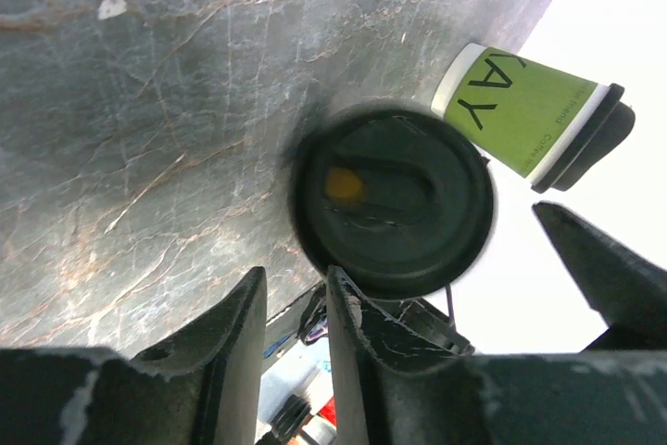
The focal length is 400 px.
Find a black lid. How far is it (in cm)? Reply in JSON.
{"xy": [393, 203], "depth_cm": 16.7}
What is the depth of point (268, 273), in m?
0.256
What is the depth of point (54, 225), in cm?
10.0
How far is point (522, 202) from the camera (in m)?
0.649
